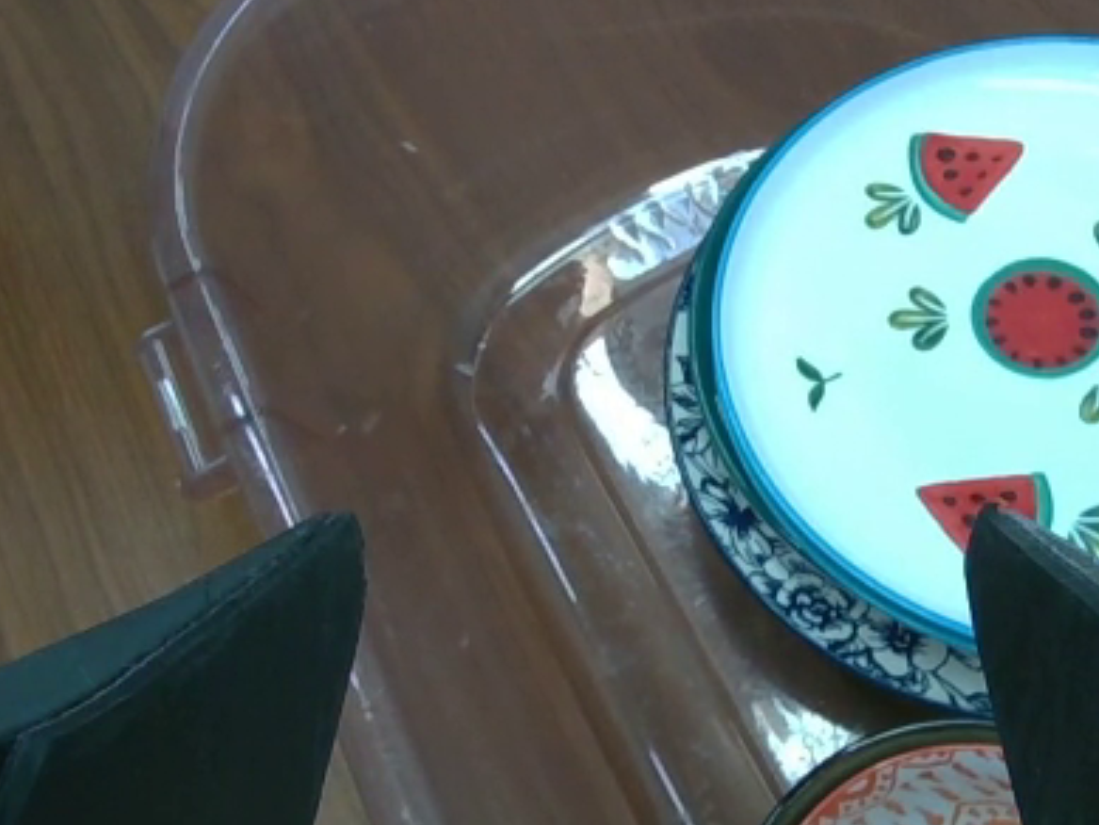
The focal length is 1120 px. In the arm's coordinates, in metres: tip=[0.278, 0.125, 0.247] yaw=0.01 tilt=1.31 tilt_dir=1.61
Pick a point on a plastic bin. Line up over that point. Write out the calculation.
Plastic bin: pixel (459, 131)
Going straight down, the gripper lands at: (742, 756)
Offset right in the picture ≈ -0.090 m
Offset up in the picture ≈ 0.200 m
Picture right, in the arm's axes = (cos(yaw), sin(yaw)) = (cos(0.01), sin(0.01)) = (1.000, 0.010)
Picture up, in the arm's axes = (-sin(yaw), cos(yaw)) = (-0.010, 1.000)
Move = offset right × picture right + offset up × picture up = -0.090 × (1.000, 0.010) + 0.200 × (-0.010, 1.000) = (-0.092, 0.199) m
Target = tip + move = (0.278, 0.125) + (-0.092, 0.199) = (0.186, 0.324) m
Length of the move = √((-0.092)² + 0.199²) = 0.219 m
Already lined up (within 0.02 m)? 0.219 ≥ 0.02, so no
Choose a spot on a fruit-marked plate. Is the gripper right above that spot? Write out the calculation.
Fruit-marked plate: pixel (1086, 286)
Going straight down, the gripper lands at: (742, 756)
Offset right in the picture ≈ 0.110 m
Offset up in the picture ≈ 0.125 m
Picture right, in the arm's axes = (cos(yaw), sin(yaw)) = (cos(0.01), sin(0.01)) = (1.000, 0.010)
Picture up, in the arm's axes = (-sin(yaw), cos(yaw)) = (-0.010, 1.000)
Move = offset right × picture right + offset up × picture up = 0.110 × (1.000, 0.010) + 0.125 × (-0.010, 1.000) = (0.109, 0.126) m
Target = tip + move = (0.278, 0.125) + (0.109, 0.126) = (0.387, 0.251) m
Length of the move = √(0.109² + 0.126²) = 0.167 m
Lined up (within 0.02 m)? 0.167 ≥ 0.02, so no
